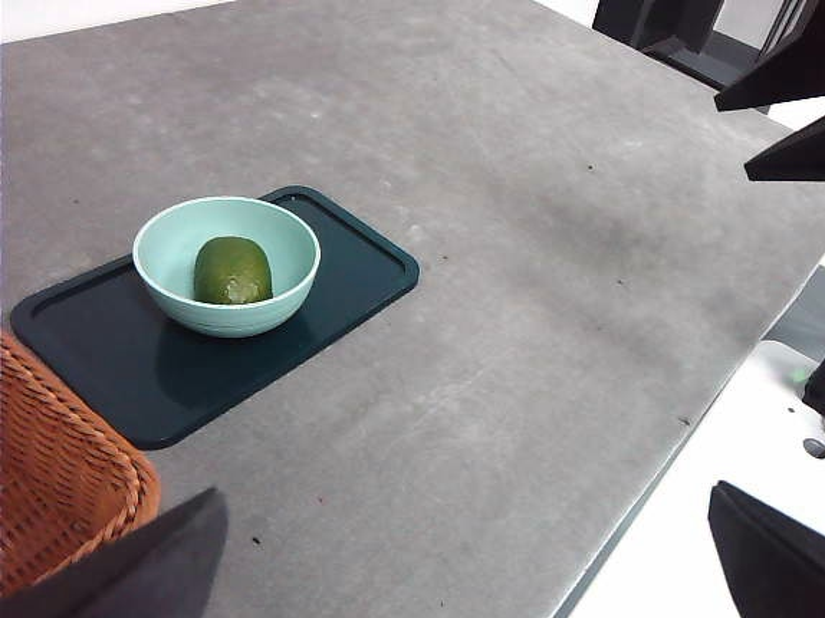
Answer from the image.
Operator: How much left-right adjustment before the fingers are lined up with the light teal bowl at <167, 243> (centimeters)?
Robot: left 22
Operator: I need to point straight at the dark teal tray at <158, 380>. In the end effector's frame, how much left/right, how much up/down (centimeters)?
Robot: left 21; down 10
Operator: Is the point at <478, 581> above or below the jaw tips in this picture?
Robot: Below.
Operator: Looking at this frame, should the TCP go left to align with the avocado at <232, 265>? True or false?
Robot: True.
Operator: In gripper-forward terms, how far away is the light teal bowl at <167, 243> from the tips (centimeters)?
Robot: 36
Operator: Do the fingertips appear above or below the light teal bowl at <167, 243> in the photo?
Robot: Below.
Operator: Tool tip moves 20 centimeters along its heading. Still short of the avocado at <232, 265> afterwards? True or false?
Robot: True.
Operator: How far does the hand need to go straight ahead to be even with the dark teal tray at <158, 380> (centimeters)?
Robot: 30
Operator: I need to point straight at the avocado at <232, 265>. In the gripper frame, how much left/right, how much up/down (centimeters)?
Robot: left 17; down 4
